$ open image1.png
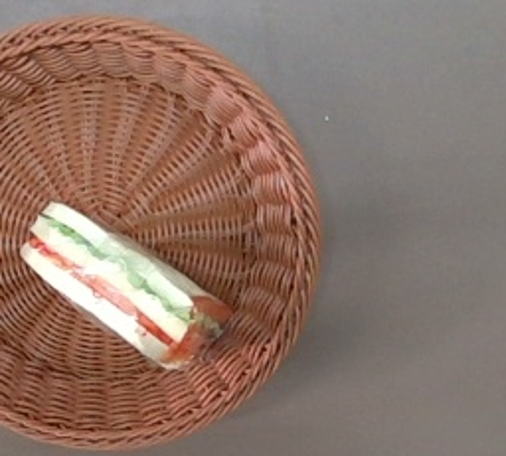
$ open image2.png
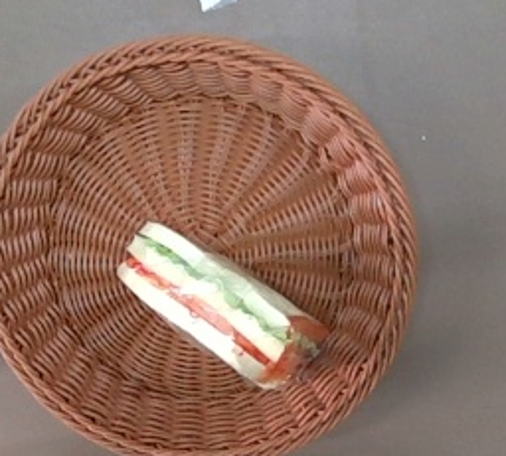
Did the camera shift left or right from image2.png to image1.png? right
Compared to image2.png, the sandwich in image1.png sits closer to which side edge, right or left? left
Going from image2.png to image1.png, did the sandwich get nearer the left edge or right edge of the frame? left edge
